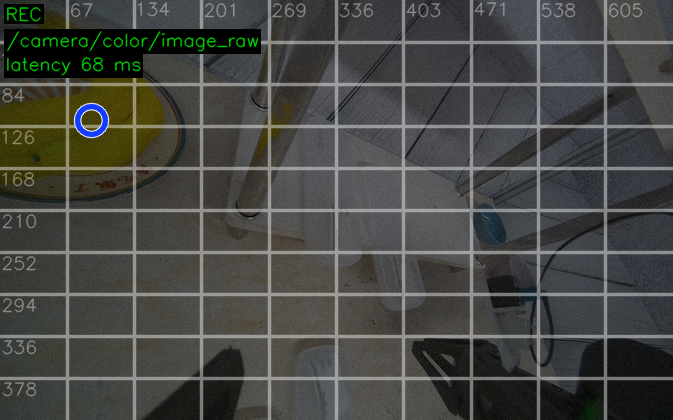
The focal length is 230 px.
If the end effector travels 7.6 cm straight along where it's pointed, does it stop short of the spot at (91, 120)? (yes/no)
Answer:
yes
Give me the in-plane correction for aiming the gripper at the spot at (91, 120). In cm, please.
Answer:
left: 22.7; up: 7.0
